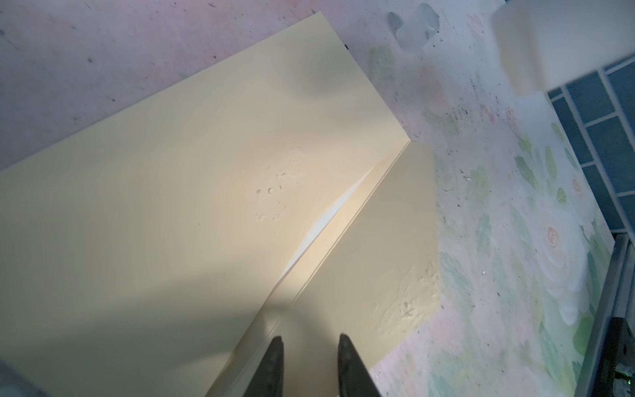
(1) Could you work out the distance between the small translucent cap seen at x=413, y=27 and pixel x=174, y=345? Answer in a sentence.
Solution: The straight-line distance between the small translucent cap seen at x=413, y=27 and pixel x=174, y=345 is 271 millimetres.
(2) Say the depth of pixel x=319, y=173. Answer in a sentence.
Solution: The depth of pixel x=319, y=173 is 134 millimetres.
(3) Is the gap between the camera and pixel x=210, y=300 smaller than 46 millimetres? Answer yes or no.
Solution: No.
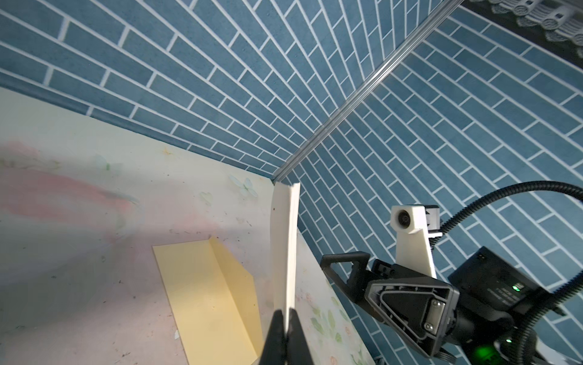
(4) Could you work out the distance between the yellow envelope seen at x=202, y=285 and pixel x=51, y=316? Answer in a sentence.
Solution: The straight-line distance between the yellow envelope seen at x=202, y=285 and pixel x=51, y=316 is 179 millimetres.
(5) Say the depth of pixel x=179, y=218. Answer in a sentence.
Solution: The depth of pixel x=179, y=218 is 395 millimetres.
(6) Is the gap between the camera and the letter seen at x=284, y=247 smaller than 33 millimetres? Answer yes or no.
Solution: No.
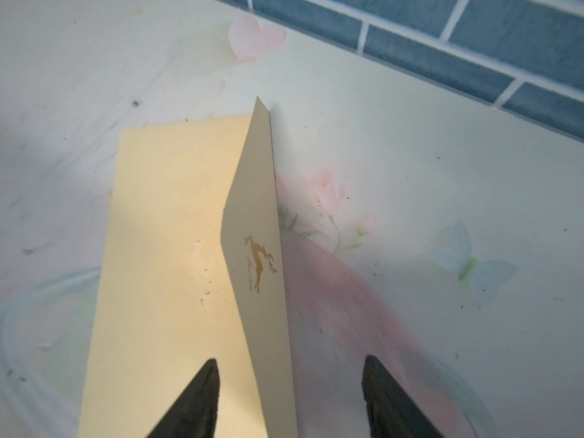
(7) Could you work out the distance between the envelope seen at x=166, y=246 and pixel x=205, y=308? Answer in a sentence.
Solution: The straight-line distance between the envelope seen at x=166, y=246 and pixel x=205, y=308 is 45 millimetres.
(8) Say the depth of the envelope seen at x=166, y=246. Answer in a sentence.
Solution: The depth of the envelope seen at x=166, y=246 is 153 millimetres.
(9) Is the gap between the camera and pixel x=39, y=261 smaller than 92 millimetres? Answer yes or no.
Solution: No.
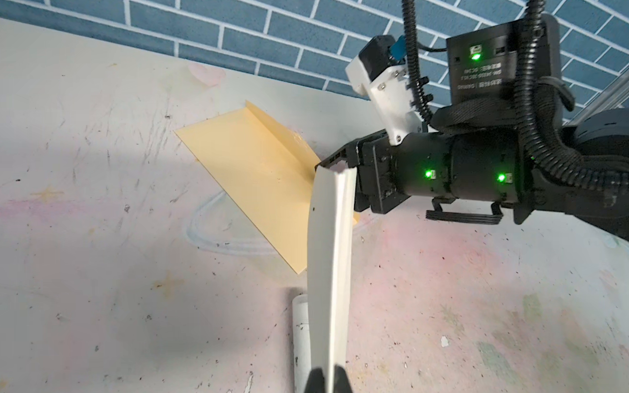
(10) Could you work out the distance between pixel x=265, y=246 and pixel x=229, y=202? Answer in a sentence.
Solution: The straight-line distance between pixel x=265, y=246 and pixel x=229, y=202 is 64 millimetres.
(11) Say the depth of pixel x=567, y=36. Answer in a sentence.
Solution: The depth of pixel x=567, y=36 is 587 millimetres.
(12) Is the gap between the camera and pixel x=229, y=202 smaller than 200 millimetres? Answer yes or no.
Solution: No.
